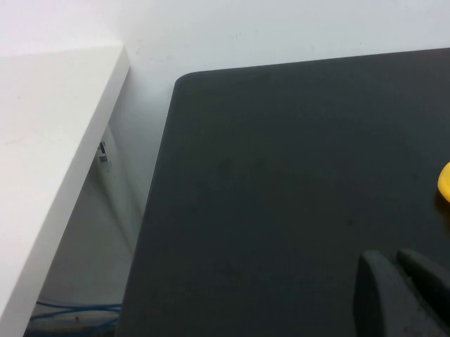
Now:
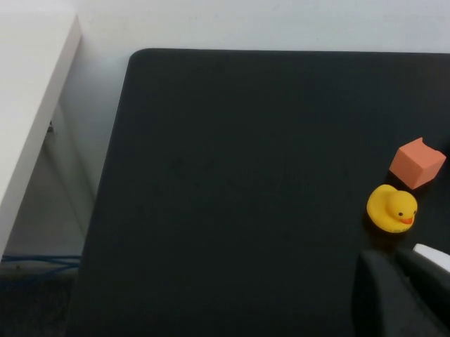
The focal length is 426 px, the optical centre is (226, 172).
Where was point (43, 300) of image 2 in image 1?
out of view
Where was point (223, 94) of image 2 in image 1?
[269, 102]
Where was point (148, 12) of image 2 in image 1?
[189, 36]
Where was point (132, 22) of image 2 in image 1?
[176, 47]
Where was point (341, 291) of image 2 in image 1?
hidden
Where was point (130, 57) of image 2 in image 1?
[175, 81]
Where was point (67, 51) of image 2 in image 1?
[117, 79]
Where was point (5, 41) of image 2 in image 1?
[59, 76]
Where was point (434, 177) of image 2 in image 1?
out of view
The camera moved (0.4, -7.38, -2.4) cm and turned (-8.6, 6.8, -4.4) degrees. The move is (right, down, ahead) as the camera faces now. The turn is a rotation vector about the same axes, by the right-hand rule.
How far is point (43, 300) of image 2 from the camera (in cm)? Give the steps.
Match in image 1: out of view, so can't triangulate
Depth ~ 123.4 cm
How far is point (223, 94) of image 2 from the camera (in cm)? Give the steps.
Match in image 1: (269, 102)
Lens distortion: small
With the camera's turn undone = (269, 102) rotated by (8.6, -6.8, 4.4) degrees = (227, 36)
Shift in y = 36 - 94 = -58 px
Pixels from centre = 36 - 172 = -136 px
Depth = (focal length * move down - pixels from centre * move ahead) / shift = (426 * (-7.38) - (-136) * (-2.4)) / (-58) = (-3143.88 - 326.4) / (-58) = -3470.28 / (-58) = 59.8 cm
